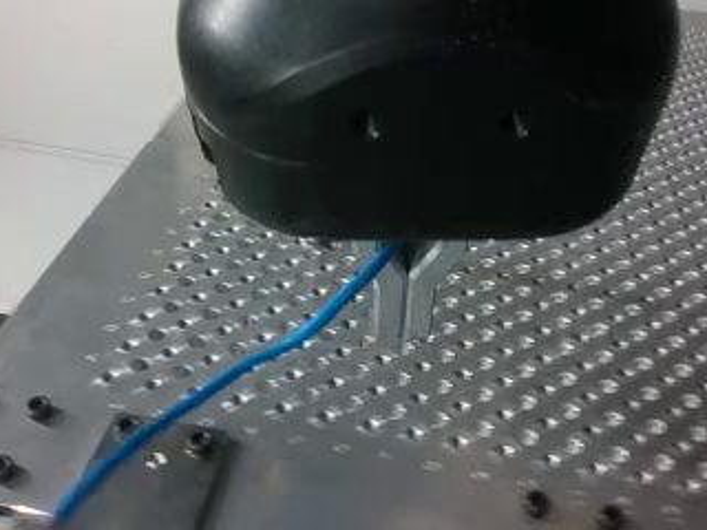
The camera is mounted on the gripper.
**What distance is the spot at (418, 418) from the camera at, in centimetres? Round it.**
~30 centimetres

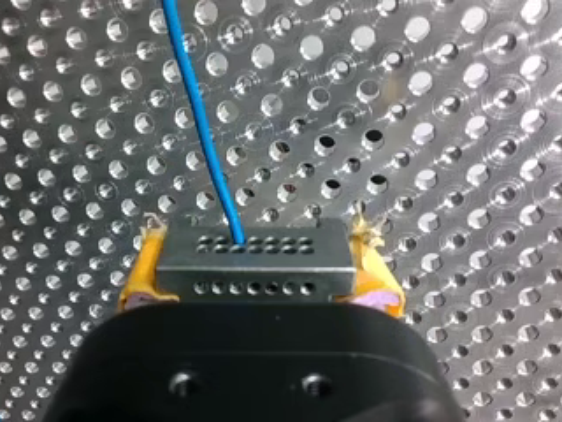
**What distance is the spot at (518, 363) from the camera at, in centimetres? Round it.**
~26 centimetres

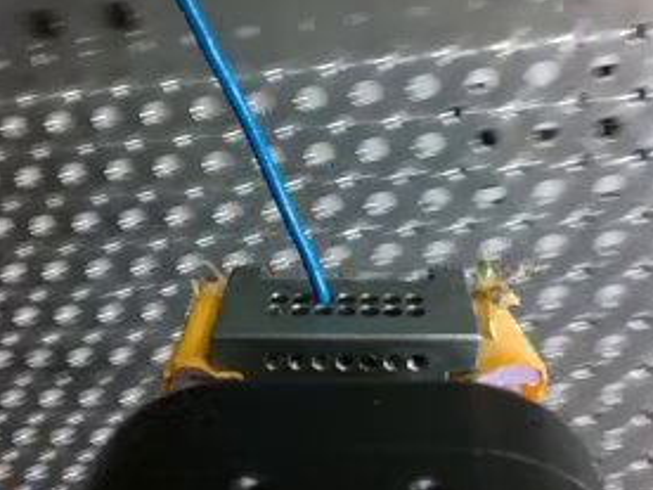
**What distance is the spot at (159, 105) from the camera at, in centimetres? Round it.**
~27 centimetres

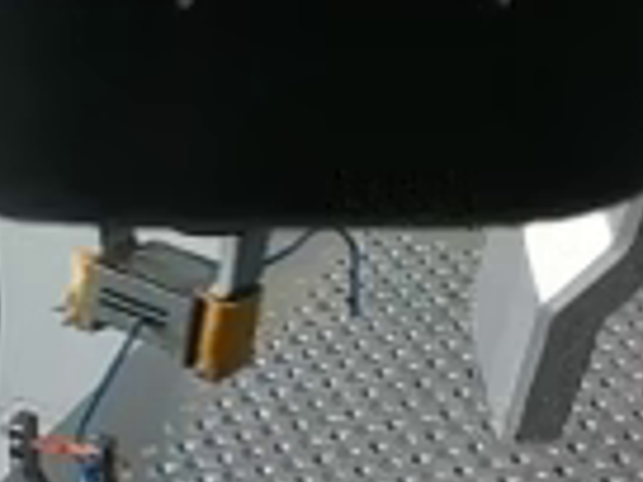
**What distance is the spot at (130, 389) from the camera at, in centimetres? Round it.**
~70 centimetres

